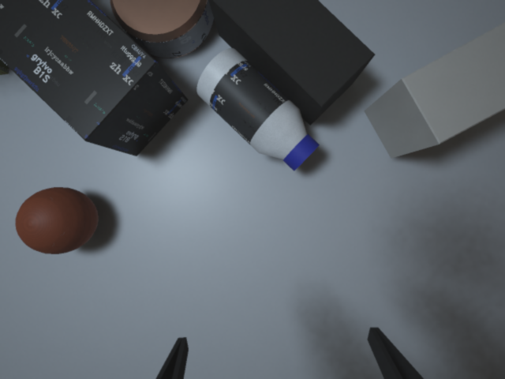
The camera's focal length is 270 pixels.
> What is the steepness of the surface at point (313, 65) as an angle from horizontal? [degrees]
0°
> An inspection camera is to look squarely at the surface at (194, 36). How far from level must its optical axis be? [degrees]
0°
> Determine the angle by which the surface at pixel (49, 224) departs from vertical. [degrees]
65°
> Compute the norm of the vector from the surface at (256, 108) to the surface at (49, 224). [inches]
7.1 inches
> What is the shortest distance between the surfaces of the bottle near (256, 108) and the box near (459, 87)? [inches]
2.2 inches
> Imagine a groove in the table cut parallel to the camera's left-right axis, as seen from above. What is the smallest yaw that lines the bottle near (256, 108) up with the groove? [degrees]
44°
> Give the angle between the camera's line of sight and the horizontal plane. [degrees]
87°
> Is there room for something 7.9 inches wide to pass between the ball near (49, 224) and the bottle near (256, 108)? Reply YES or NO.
NO
